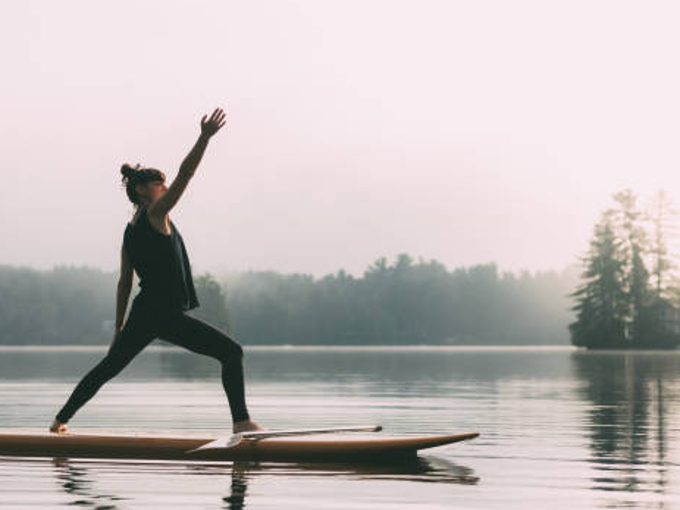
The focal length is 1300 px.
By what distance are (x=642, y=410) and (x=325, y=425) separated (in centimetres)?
685

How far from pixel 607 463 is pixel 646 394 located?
16984 millimetres

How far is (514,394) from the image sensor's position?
2864 cm

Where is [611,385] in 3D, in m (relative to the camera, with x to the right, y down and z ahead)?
(7.10, 3.42, 34.28)

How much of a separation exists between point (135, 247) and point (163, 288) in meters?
0.40

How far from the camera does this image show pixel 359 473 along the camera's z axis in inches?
404

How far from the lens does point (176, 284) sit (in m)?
10.4

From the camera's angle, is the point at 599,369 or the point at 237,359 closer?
the point at 237,359

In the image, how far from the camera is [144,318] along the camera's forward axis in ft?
34.5

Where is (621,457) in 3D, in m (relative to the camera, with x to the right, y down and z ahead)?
(2.64, 1.90, 12.29)

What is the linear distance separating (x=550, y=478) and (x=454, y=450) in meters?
2.61

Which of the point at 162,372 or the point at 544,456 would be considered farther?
the point at 162,372

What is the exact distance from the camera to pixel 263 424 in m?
17.3

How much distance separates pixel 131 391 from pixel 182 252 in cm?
2067

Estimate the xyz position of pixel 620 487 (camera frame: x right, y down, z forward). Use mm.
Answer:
(2070, 1713, 9680)

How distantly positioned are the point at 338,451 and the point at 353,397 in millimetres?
15712

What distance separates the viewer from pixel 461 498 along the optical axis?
8.74m

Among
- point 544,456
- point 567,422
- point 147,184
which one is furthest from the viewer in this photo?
point 567,422

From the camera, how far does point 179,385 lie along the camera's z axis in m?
34.5

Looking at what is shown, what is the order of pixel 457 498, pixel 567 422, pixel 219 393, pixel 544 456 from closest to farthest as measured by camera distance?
pixel 457 498 → pixel 544 456 → pixel 567 422 → pixel 219 393

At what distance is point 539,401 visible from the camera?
81.3ft

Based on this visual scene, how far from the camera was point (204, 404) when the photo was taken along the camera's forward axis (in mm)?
23119

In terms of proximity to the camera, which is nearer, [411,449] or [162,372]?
[411,449]
